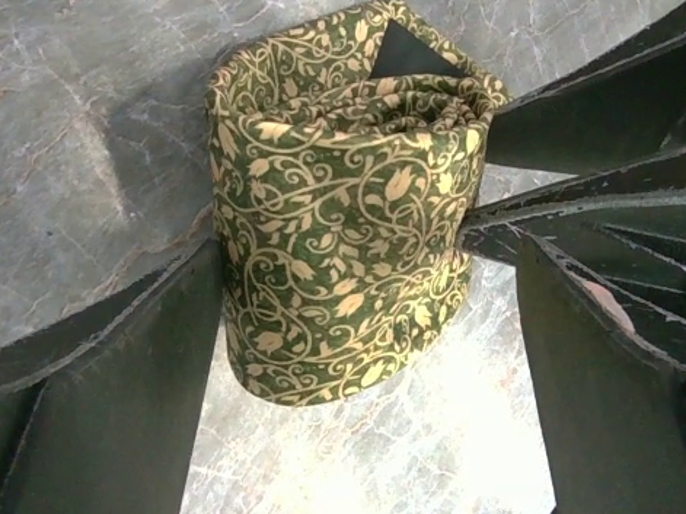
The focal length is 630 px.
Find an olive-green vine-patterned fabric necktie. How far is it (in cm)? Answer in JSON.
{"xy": [345, 147], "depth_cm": 13.0}
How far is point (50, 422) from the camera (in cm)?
7.0
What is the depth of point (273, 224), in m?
0.14
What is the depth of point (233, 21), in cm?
17.7
